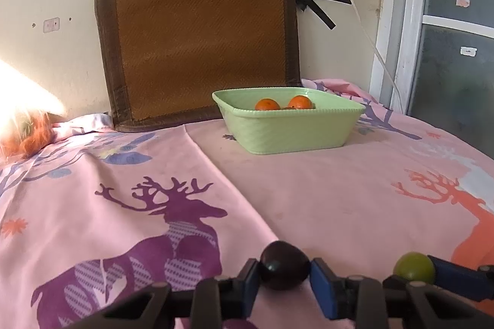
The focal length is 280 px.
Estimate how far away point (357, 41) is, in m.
0.625
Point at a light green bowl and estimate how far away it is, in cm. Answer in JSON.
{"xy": [288, 125], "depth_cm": 29.6}
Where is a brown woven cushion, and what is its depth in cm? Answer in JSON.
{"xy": [199, 34], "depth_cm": 43.4}
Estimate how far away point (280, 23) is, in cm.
49.1
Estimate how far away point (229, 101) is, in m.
0.404
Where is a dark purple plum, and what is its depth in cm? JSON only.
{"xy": [284, 270], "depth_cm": 14.4}
